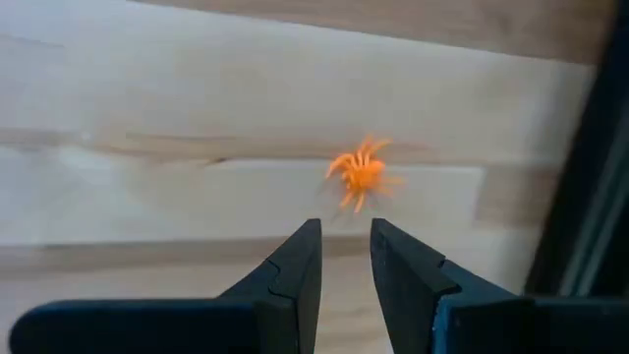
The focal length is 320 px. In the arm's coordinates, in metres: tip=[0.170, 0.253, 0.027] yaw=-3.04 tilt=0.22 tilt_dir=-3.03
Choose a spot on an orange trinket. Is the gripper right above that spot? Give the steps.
Orange trinket: pixel (361, 174)
Where the gripper would land: (323, 188)
Gap right in the image ≈ 0.018 m
Gap up in the image ≈ 0.005 m
Image right, in the arm's axes = (cos(yaw), sin(yaw)) = (cos(-3.04), sin(-3.04)) = (-0.995, -0.101)
Image up, in the arm's axes = (-sin(yaw), cos(yaw)) = (0.101, -0.995)
Move = gap right × image right + gap up × image up = 0.018 × (-0.995, -0.101) + 0.005 × (0.101, -0.995) = (-0.017, -0.007) m
New position = tip + move = (0.170, 0.253) + (-0.017, -0.007) = (0.153, 0.246) m
Length of the move = √((-0.017)² + (-0.007)²) = 0.018 m
Lined up (within 0.02 m)? 0.018 < 0.02, so yes
